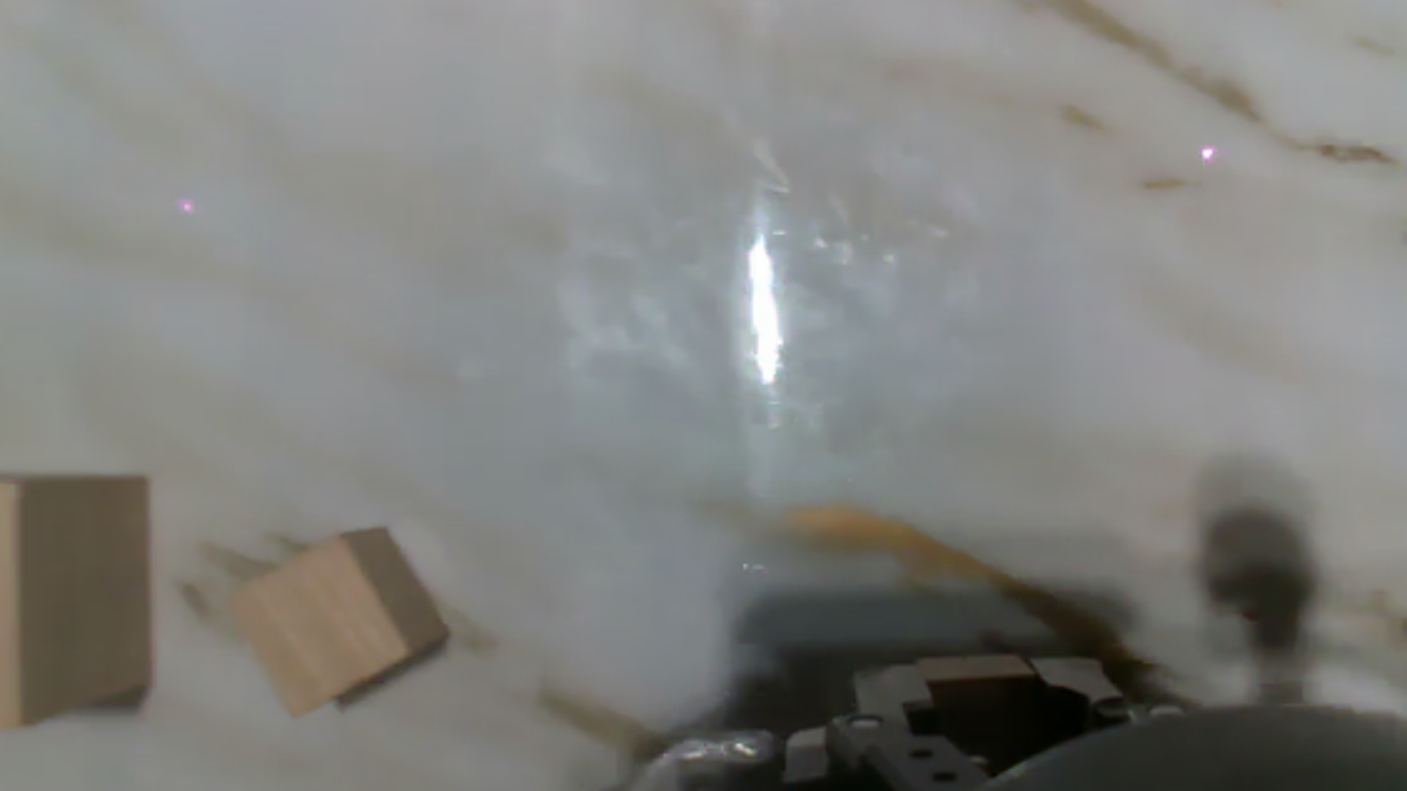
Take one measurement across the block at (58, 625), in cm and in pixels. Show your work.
Physical size ≈ 5.1 cm
Endpoints: (58, 477), (58, 712)
Apparent size = 712 - 477 = 235 px
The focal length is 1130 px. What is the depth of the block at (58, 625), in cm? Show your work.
Depth = focal length · physical size / apparent size = 1130 · 5.1 / 235 = 24.5 cm
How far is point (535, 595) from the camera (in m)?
0.276
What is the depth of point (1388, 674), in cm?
27.6
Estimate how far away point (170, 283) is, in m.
0.278
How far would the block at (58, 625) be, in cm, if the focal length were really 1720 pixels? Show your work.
Depth = focal length · physical size / apparent size = 1720 · 5.1 / 235 = 37.3 cm
